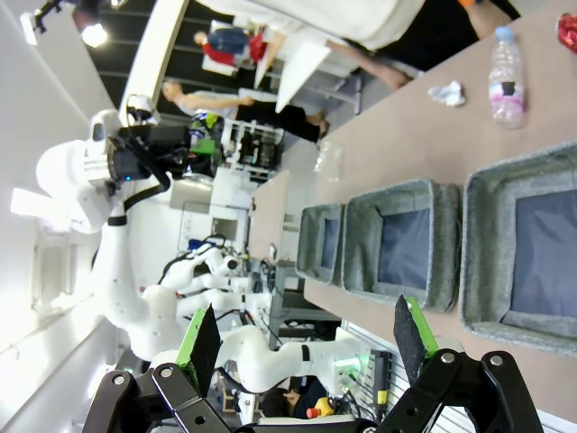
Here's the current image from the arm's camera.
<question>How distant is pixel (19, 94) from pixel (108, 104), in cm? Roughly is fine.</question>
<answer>approx 193 cm</answer>
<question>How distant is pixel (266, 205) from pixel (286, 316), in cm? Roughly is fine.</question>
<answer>approx 82 cm</answer>
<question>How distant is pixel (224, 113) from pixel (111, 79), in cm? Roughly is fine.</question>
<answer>approx 346 cm</answer>
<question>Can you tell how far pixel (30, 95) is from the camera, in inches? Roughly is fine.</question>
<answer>Looks like 66 in.</answer>
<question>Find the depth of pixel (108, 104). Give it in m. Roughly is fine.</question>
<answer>Estimated at 3.35 m.</answer>
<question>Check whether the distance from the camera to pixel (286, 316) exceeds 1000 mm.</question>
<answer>yes</answer>
